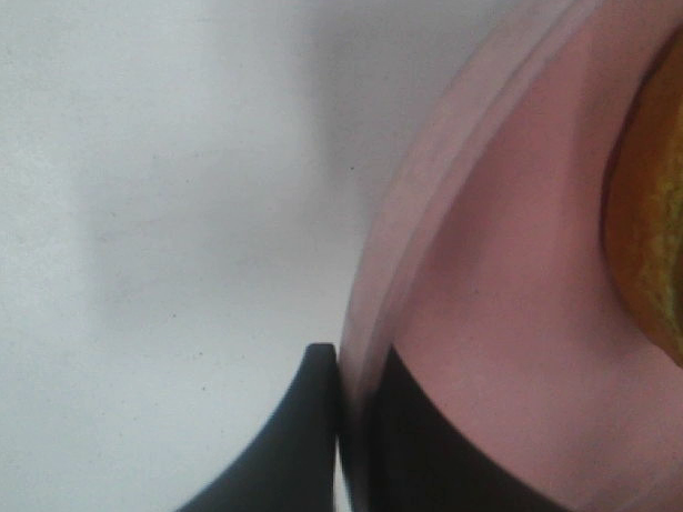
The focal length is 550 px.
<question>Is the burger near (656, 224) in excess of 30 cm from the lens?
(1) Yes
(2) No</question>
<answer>2</answer>
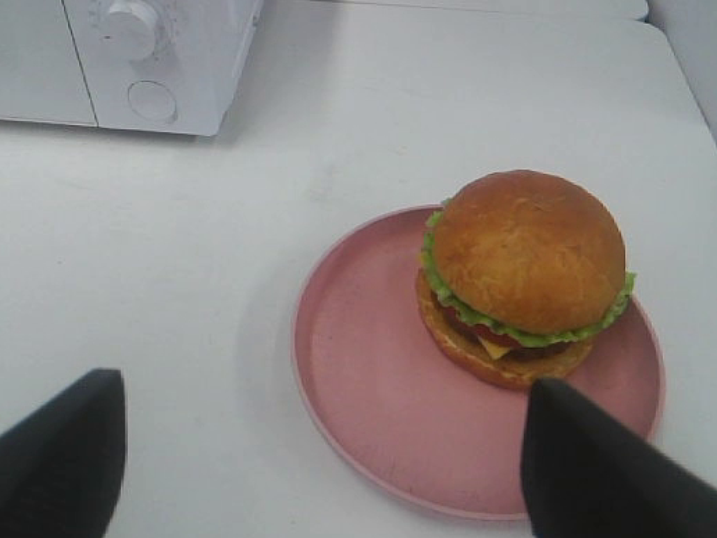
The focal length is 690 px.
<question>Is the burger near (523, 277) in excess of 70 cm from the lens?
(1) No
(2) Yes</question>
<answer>1</answer>
